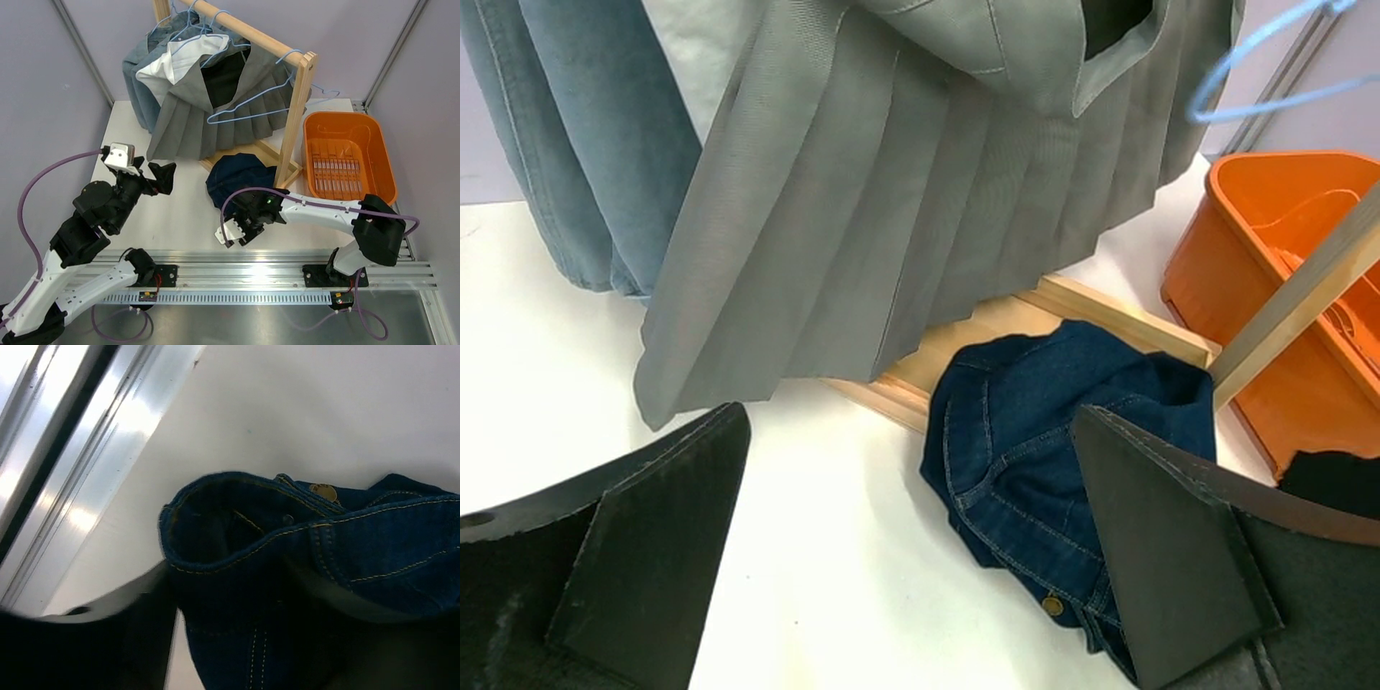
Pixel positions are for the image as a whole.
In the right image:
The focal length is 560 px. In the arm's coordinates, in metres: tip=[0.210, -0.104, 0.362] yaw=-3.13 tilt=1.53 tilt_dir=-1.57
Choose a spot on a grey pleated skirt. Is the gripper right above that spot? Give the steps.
Grey pleated skirt: at (894, 215)
Where the gripper would land: (857, 655)
Offset right in the image ~ -0.003 m
Offset up in the image ~ 0.224 m
Image right, in the arm's axes = (cos(yaw), sin(yaw)) = (cos(-3.13), sin(-3.13)) = (-1.000, -0.012)
Image up, in the arm's axes = (-sin(yaw), cos(yaw)) = (0.012, -1.000)
Move = offset right * image right + offset up * image up = -0.003 * (-1.000, -0.012) + 0.224 * (0.012, -1.000) = (0.006, -0.224) m
Target = tip + move = (0.210, -0.104) + (0.006, -0.224) = (0.216, -0.328) m
Distance to move = sqrt(0.006**2 + (-0.224)**2) = 0.224 m
Lined up (within 0.02 m)? 0.224 >= 0.02, so no
